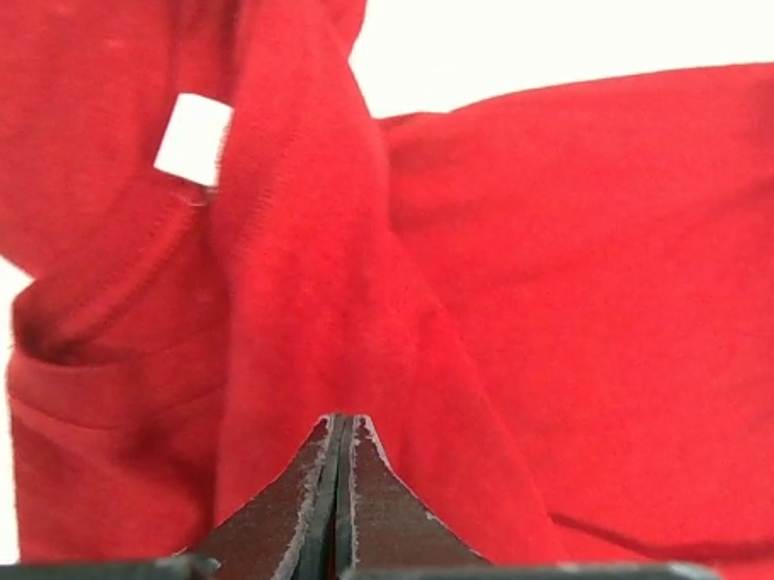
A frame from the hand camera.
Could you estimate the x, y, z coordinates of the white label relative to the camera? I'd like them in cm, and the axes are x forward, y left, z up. (21.4, 6.3, 5.4)
